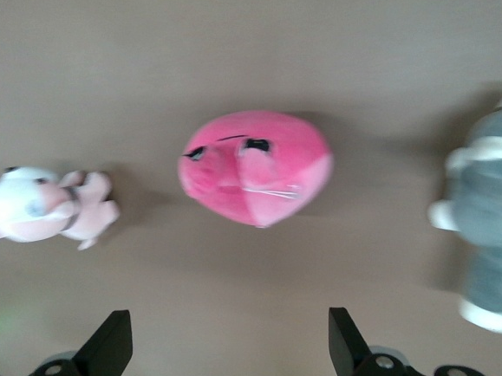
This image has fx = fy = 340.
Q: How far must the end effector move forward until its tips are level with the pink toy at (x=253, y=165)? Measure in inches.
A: 6.1 in
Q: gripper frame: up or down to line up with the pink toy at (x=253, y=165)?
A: up
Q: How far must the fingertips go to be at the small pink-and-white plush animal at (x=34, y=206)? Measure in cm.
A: 42.9 cm
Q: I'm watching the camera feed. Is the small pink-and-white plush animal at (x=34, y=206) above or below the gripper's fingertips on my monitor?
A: above
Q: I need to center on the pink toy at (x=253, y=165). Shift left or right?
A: right
